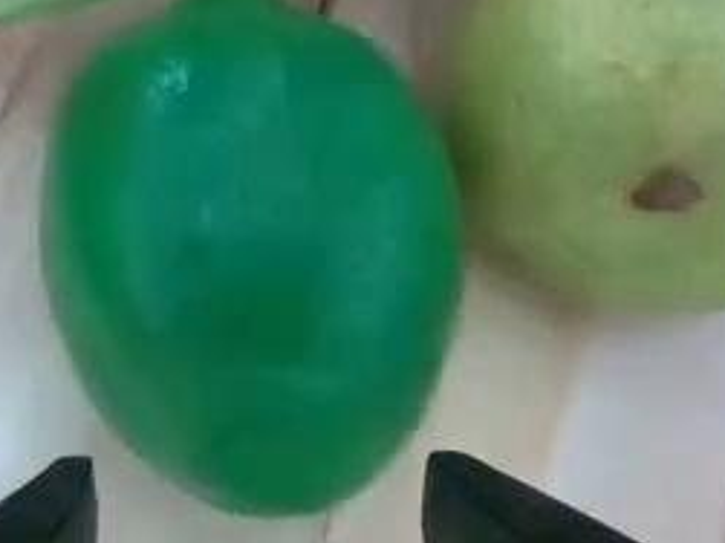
> Checking: how far is the spot at x=665, y=168 from my camera right now?
6.1 inches
> How far into the scene is the lime located at x=252, y=241, counting from the camera?
5.2 inches
> Which has the lower depth value, the spot at x=38, y=137 or the spot at x=374, y=111?
the spot at x=374, y=111
> Tell me the distance from the viewpoint to the spot at x=660, y=67.
5.9 inches
> Give me the direct distance from the lime located at x=252, y=241 to the spot at x=665, y=168.
2.6 inches
> hey which is further back, the spot at x=301, y=189 or the spot at x=501, y=1
the spot at x=501, y=1
> Guess how far the spot at x=64, y=244 is from the lens.
5.3 inches
> Distance, the spot at x=38, y=137 to the spot at x=301, y=189?
2.9 inches
